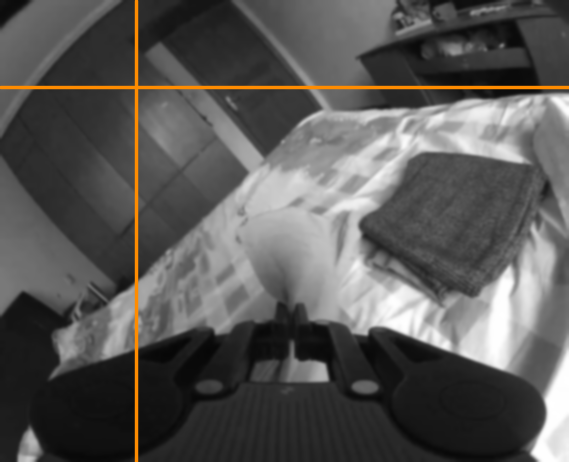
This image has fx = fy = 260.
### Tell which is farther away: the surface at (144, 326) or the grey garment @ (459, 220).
The surface at (144, 326)

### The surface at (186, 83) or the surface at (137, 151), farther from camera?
The surface at (186, 83)

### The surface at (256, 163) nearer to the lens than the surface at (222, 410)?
No

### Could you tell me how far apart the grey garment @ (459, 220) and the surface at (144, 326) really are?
0.89m

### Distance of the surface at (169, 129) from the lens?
1.94m

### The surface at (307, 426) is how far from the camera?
0.04m

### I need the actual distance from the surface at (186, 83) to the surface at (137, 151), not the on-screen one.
1.02m

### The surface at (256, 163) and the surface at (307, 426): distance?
2.94m

